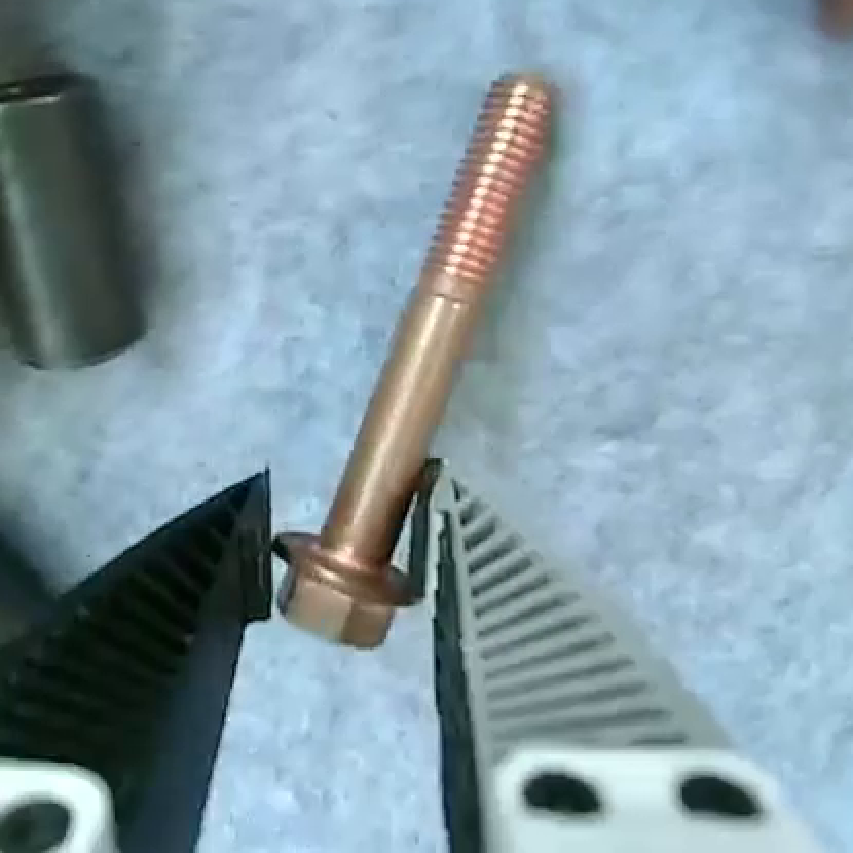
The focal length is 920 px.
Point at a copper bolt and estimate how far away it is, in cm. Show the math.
Pixel: (442, 307)
Edge pixels: (323, 635), (490, 89)
Apparent size = sqrt((490 - 323)**2 + (635 - 89)**2) = 571 px
True size ~ 7.3 cm
Distance = focal length * true size / apparent size = 920 * 7.3 / 571 = 11.8 cm
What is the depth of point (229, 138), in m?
0.120
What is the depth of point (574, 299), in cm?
13.3
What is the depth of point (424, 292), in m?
0.122
